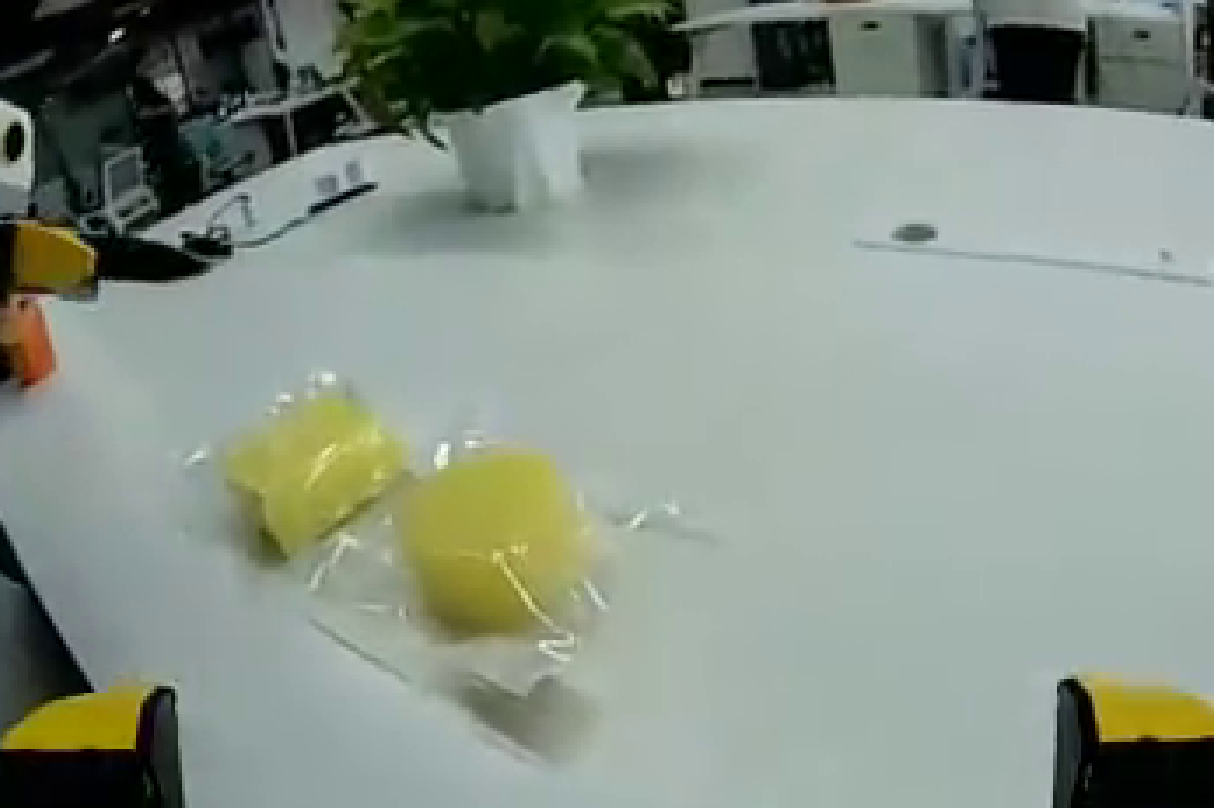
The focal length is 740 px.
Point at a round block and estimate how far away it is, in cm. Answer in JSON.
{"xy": [491, 536], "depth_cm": 28.5}
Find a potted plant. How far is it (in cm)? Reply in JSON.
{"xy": [509, 36], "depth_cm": 68.5}
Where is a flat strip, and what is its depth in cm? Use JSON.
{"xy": [1033, 257], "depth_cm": 49.3}
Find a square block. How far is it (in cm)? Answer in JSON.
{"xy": [313, 466], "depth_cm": 36.8}
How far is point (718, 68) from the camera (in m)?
4.46
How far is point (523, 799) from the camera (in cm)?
22.2
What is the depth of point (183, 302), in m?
0.83
